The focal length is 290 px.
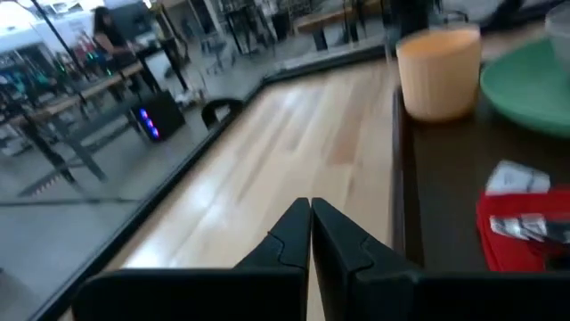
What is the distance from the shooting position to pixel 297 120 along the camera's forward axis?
0.513 m

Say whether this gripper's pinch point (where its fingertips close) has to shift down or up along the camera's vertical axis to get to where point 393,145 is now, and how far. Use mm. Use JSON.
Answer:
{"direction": "up", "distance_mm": 39}

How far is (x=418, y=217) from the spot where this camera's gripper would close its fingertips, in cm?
17.3

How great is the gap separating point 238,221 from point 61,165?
359.5 centimetres

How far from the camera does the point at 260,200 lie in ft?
1.156

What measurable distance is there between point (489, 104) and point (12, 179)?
4.692 meters

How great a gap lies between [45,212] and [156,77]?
1833 mm

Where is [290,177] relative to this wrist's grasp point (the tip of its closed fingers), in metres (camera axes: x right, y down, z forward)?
(-0.006, 0.001, 0.261)

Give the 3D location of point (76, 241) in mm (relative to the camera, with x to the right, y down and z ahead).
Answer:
(-1603, 598, 2167)

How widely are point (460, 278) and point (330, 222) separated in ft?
0.165

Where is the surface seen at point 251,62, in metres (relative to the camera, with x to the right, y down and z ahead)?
(-0.505, -1.410, 4.083)

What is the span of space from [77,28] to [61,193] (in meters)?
1.815

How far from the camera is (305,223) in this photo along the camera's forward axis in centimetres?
8.3

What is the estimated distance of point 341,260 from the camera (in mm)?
68

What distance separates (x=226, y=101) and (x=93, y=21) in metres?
3.278

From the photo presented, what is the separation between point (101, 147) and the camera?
3.590 meters

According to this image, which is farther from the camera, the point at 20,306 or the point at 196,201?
the point at 20,306

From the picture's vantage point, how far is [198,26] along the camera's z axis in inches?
159.01

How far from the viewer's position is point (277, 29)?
4.106 m

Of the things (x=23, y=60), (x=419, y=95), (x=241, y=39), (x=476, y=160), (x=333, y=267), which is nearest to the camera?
(x=333, y=267)

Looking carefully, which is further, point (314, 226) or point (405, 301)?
point (314, 226)

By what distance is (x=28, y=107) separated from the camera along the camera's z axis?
107.02 inches

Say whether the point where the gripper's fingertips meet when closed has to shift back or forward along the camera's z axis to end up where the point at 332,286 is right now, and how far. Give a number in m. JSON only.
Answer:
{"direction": "back", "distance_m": 0.034}

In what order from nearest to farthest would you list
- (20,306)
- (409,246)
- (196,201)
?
1. (409,246)
2. (196,201)
3. (20,306)

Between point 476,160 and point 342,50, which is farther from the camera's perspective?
point 342,50

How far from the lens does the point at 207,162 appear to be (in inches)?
19.34

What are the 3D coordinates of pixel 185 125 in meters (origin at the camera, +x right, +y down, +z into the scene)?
(-1.214, -0.444, 3.446)
